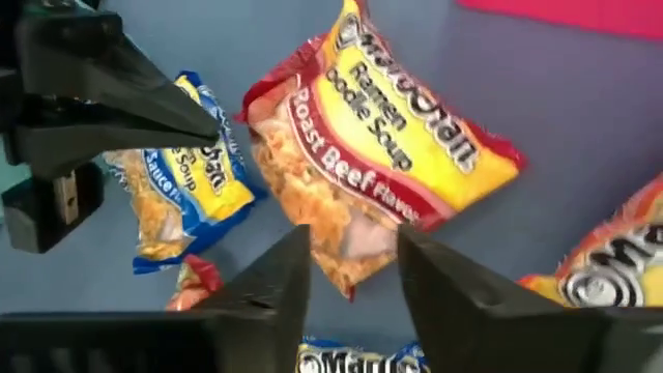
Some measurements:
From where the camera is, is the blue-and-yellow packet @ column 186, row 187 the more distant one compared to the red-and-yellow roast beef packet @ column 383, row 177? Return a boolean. true
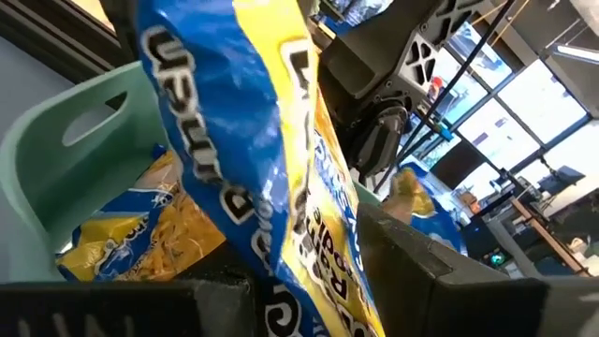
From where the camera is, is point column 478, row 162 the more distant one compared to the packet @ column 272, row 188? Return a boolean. true
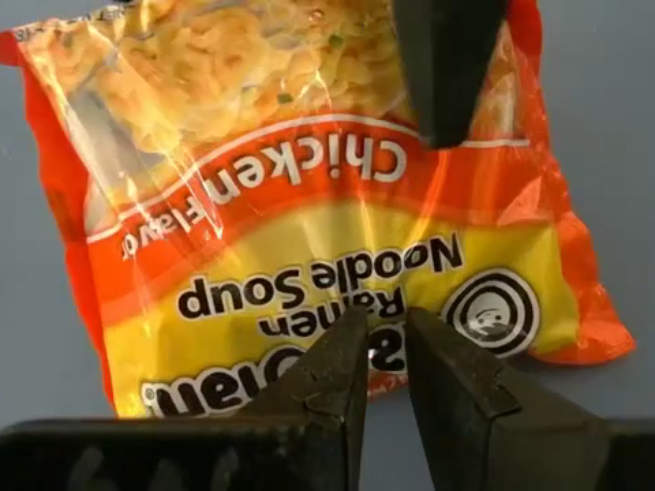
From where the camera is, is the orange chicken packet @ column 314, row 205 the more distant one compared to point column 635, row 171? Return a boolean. false
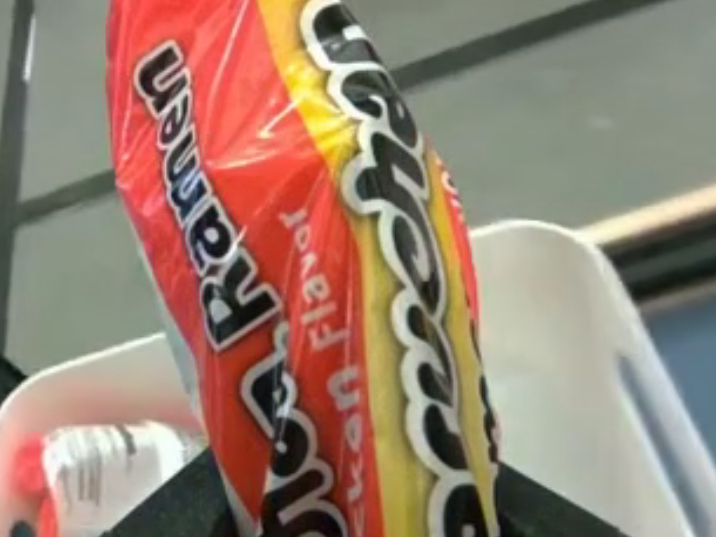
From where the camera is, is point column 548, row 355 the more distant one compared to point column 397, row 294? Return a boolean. true
